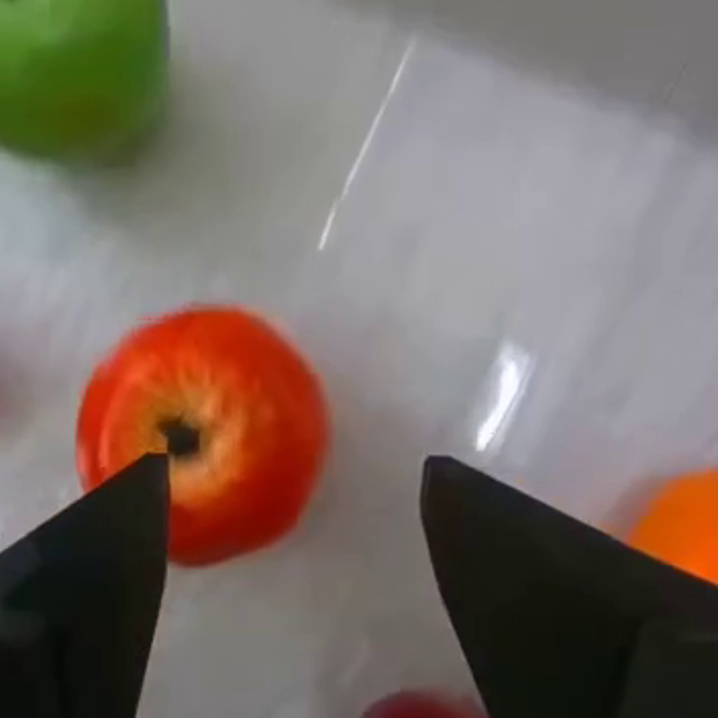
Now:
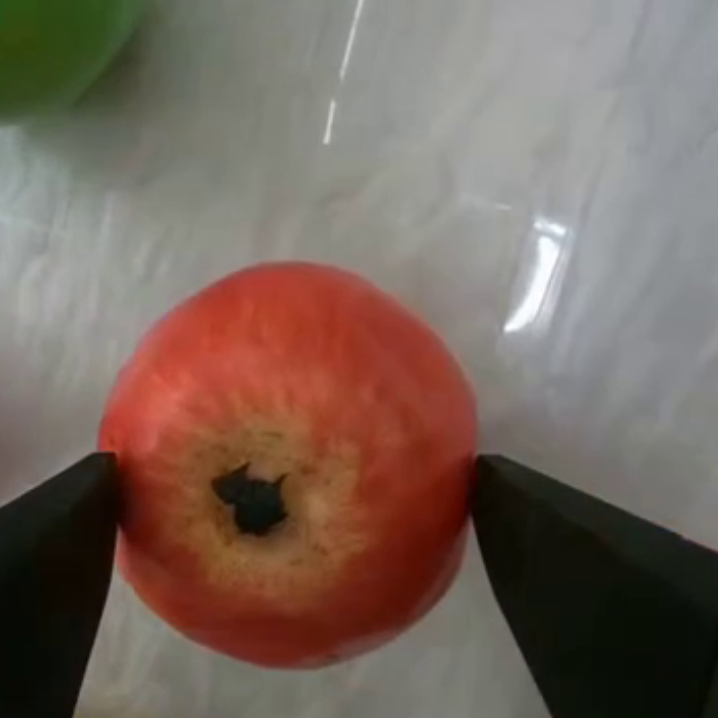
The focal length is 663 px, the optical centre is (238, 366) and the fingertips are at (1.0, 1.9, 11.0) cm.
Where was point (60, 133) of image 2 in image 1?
[87, 178]
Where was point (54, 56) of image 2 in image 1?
[95, 127]
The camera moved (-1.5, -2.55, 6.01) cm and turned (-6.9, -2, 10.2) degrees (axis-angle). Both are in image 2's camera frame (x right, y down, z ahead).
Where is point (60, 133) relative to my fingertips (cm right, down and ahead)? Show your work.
Match in image 1: (87, 178)
Lens distortion: small
Without the rotation = (87, 178) rotated by (6.9, 2, -10.2) degrees = (67, 120)
Disparity in y = 120 - 133 = -13 px
Pixels from centre = 120 - 366 = -246 px
Depth = (focal length · move down - pixels from centre · move ahead) / disparity = (663 · (-2.55) - (-246) · 6.01) / (-13) = (-1690.65 - (-1478.46)) / (-13) = -212.19 / (-13) = 16.3 cm
Right of the camera = (x - centre x) · depth / focal length = (60 - 238) · 16.3 / 663 = -4.4 cm
Down from the camera = (y - centre y) · depth / focal length = (133 - 366) · 16.3 / 663 = -5.7 cm
Offset = (right, down, depth) - fingertips = (-4.4, -5.7, 16.3) - (1.0, 1.9, 11.0) = (-5.4, -7.6, 5.3) cm
Would the fingertips close on that exact spot? no
